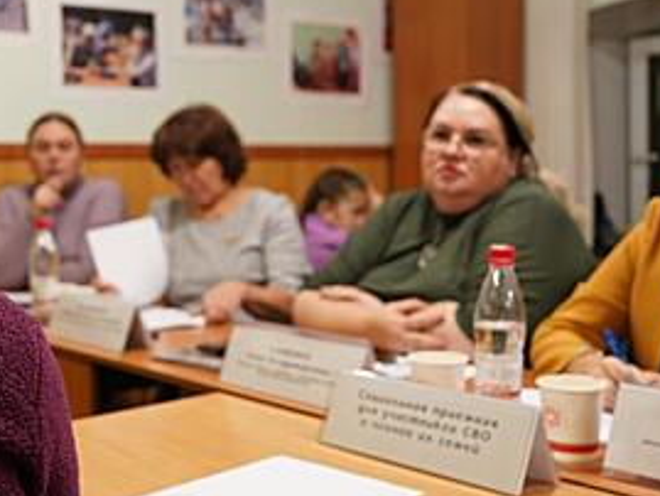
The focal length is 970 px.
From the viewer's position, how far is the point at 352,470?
1343 millimetres

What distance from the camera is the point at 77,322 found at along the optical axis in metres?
2.32

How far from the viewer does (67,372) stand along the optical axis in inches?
91.7

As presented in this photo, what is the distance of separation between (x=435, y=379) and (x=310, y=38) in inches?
145

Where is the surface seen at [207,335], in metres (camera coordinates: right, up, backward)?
(-0.30, -0.21, -2.31)

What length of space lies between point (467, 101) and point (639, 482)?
112cm

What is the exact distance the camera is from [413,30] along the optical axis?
5.25 m

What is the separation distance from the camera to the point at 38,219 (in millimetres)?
3469

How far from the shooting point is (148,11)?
4.24 m

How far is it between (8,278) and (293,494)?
2.51 metres

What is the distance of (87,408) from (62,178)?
5.02ft

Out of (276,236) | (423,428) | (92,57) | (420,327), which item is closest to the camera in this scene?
(423,428)

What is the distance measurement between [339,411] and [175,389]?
69cm

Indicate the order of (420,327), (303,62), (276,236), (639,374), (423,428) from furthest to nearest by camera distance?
1. (303,62)
2. (276,236)
3. (420,327)
4. (639,374)
5. (423,428)

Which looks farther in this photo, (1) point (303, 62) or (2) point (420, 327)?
(1) point (303, 62)

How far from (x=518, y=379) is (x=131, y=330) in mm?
965

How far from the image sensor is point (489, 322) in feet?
5.13

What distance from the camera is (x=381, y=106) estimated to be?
540cm

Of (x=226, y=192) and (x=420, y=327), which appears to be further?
(x=226, y=192)

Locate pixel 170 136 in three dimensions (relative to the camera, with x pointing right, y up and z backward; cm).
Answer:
(-52, 36, -313)

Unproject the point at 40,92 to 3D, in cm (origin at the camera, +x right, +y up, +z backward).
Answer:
(-119, 65, -390)

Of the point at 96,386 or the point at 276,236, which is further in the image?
the point at 276,236

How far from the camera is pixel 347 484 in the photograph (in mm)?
1265
